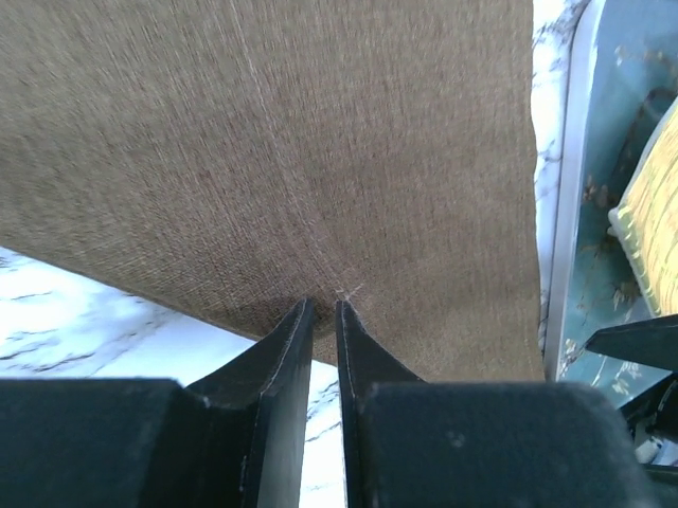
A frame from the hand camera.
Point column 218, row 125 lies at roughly 14.6 cm from the camera.
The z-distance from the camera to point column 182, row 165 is 14.1 cm.
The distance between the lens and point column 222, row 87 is 14.5 cm.
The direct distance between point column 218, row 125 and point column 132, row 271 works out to 5.9 cm.
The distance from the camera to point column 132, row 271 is 13.9 cm.
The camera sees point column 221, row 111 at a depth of 14.6 cm.
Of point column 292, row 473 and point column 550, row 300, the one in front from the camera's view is point column 292, row 473.
